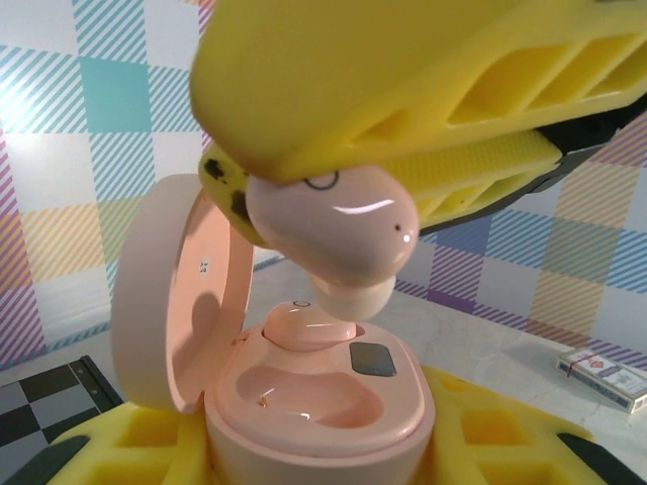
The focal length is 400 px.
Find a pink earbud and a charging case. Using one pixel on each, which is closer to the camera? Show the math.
Pink earbud: at (345, 224), depth ≈ 4.2 cm
Charging case: at (340, 413), depth ≈ 6.4 cm
Compare the depths: 4.2 < 6.4
Closer: pink earbud
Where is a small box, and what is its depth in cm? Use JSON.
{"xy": [596, 371], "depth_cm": 47.3}
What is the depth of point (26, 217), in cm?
45.7
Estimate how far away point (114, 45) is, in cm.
49.5
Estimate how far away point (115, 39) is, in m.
0.49
